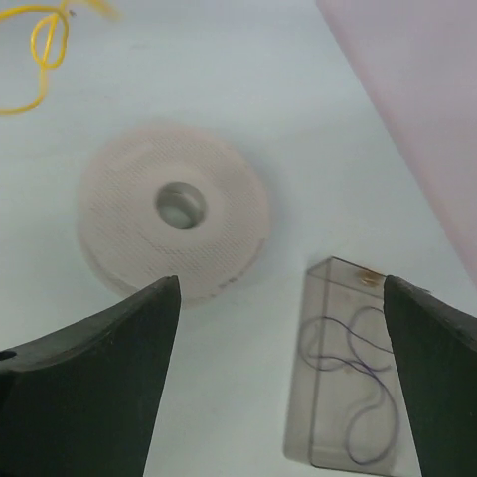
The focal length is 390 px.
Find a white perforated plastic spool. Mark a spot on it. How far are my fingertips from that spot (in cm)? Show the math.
Where the fingertips would meet: at (280, 285), depth: about 14.9 cm
White perforated plastic spool: at (132, 247), depth: about 36.8 cm
Ahead = object depth - fingertip depth = 36.8 - 14.9 = 21.9 cm
Right of the fingertips: about -14.2 cm
Down from the fingertips: about -1.0 cm
Straight-line distance = sqrt(ahead^2 + right^2 + down^2) = sqrt(21.9^2 + (-14.2)^2 + (-1.0)^2) = 26.1 cm
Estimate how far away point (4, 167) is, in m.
0.401
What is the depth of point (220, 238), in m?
0.412
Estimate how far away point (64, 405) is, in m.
0.072
